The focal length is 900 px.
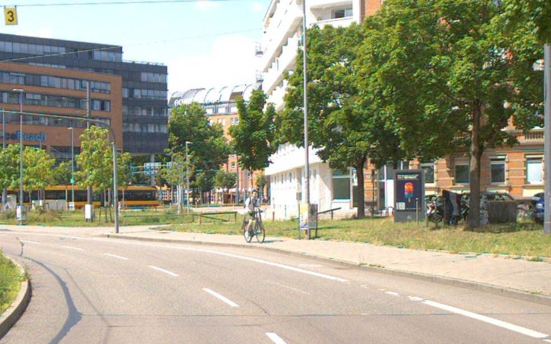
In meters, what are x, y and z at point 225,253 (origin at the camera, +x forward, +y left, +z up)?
(29.39, 1.66, -2.55)

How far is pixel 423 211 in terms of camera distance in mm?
41420

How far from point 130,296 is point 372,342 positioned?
6.18m

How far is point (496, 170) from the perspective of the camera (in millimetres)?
63875

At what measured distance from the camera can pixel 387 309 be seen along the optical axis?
1409 centimetres

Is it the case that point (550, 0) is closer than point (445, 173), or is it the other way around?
point (550, 0)

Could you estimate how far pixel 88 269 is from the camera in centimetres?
2184

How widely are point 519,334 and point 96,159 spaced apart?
46.7m

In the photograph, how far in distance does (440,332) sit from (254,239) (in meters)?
24.2

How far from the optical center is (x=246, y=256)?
2782 cm

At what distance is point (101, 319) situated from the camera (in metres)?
12.4

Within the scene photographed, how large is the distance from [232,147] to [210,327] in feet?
93.7

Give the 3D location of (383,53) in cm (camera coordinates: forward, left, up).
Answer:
(3053, -360, 378)

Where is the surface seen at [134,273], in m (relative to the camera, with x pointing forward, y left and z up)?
(21.15, 3.36, -2.29)

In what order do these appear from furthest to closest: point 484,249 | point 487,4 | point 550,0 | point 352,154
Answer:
1. point 352,154
2. point 484,249
3. point 487,4
4. point 550,0

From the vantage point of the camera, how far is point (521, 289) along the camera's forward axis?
1606 cm

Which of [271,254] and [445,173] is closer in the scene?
[271,254]

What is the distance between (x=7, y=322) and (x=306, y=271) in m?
11.9

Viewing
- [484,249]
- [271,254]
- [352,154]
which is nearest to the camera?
[484,249]

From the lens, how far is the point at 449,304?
1492cm

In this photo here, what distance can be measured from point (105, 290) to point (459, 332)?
7.55 meters

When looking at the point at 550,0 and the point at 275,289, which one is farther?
the point at 275,289

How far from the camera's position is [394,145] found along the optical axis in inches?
1749
